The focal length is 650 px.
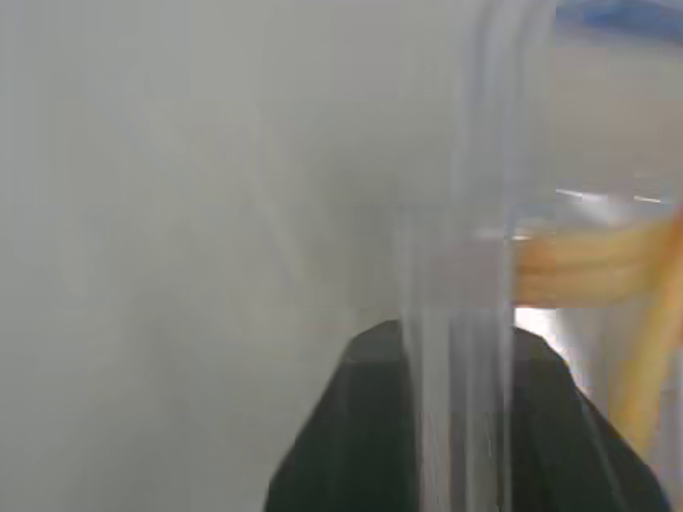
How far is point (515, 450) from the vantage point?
0.070m

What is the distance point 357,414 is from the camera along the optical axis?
2.73 inches

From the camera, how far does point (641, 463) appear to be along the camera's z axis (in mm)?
66

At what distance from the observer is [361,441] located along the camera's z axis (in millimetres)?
66
